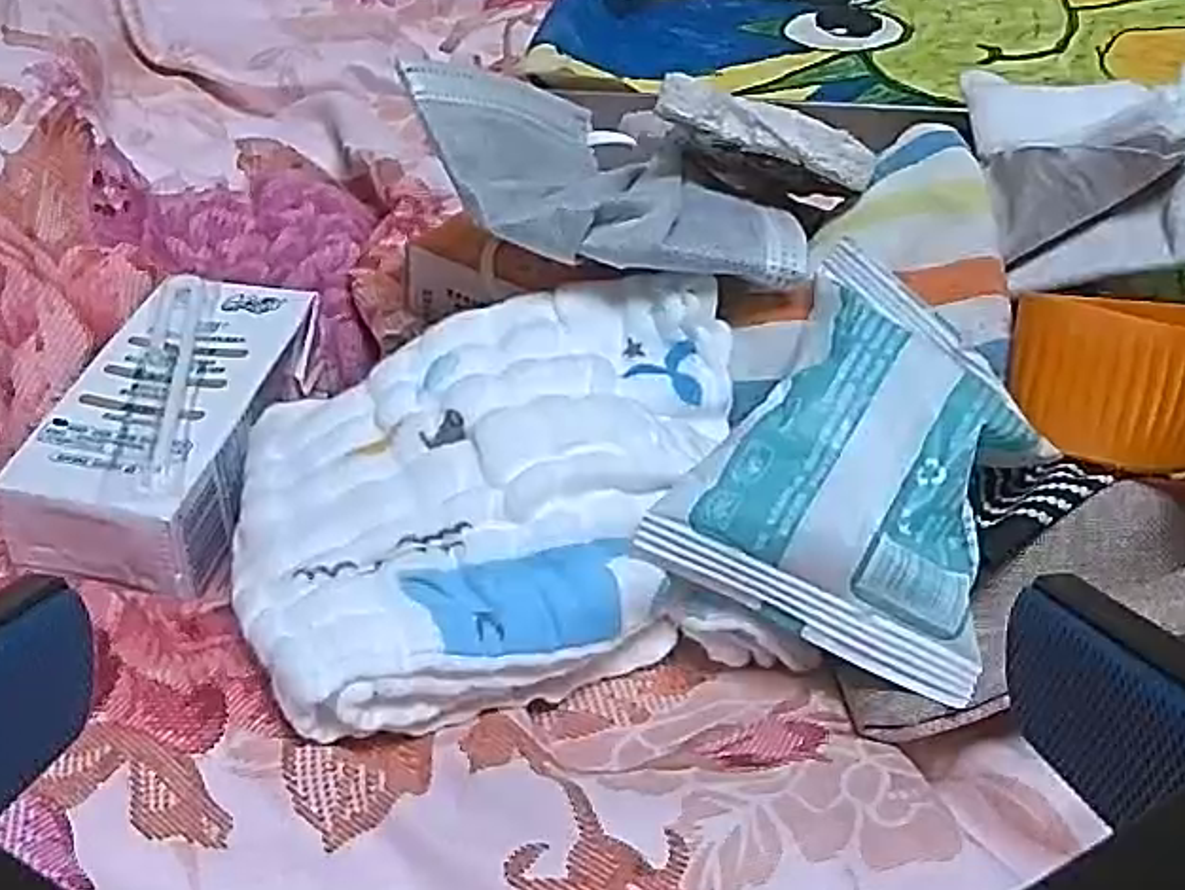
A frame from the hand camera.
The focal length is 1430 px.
If someone blew on the green cartoon drawing from the side facing the middle of the photo, which way would it drift in the image, right or left?
[A] right [B] left
A

Once the picture is rotated 180 degrees, which would have the larger top-origin y pixel value, the green cartoon drawing or the grey face mask?
[A] the green cartoon drawing [B] the grey face mask
A

With image x growing to the right, if the target is the white-and-grey sock at (1123, 156) and the gripper is at the teal-and-white sachet at (839, 487), is the error (target x minus gripper x) positive or negative?
[A] negative [B] positive
B

If pixels are streamed from the bottom row upward, does the teal-and-white sachet at (839, 487) arrive after the grey face mask?
[A] no [B] yes
A

With x growing to the right, is centre_x minus the teal-and-white sachet at (839, 487)'s x greater than zero?
[A] yes [B] no
B

